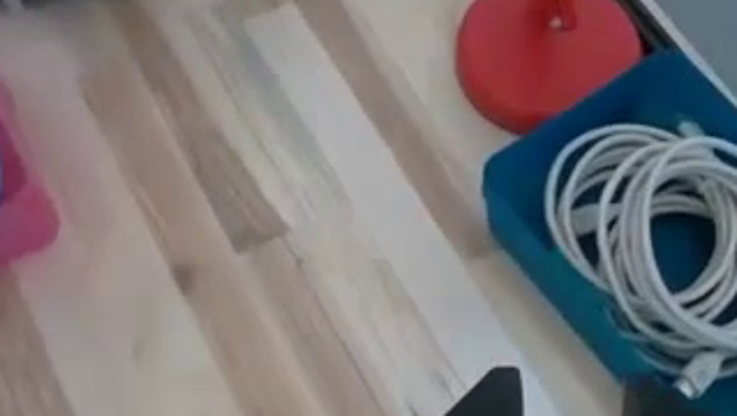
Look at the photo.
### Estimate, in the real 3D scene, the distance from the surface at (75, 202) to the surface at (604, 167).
37.2 cm

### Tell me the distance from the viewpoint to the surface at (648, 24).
60.6 cm

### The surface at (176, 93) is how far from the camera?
60.9 cm

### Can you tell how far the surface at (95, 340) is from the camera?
51.8 cm

